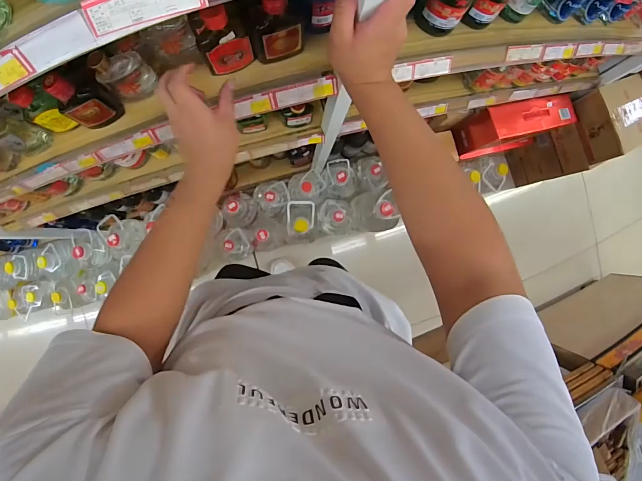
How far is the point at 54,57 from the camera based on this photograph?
0.227m

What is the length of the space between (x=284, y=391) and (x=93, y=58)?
0.427 metres

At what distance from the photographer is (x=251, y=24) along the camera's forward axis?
44.2cm

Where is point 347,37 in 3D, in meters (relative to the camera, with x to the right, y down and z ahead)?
(0.033, -0.195, 0.338)

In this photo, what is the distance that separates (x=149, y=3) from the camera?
225 millimetres

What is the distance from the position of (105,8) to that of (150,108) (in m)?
0.308

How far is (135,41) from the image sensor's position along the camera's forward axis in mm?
463

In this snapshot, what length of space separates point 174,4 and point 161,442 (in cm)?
30.1

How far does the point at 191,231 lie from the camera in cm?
41.4

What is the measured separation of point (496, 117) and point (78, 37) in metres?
1.016

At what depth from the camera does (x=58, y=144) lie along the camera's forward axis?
1.592 ft

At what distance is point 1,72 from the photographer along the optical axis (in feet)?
0.699

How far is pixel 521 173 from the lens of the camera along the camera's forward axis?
1511 millimetres

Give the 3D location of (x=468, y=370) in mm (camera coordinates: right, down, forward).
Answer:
(131, 111, 305)

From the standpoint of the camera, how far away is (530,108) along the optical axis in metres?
0.974

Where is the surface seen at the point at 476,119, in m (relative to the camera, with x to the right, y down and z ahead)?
(0.495, -0.360, 1.094)
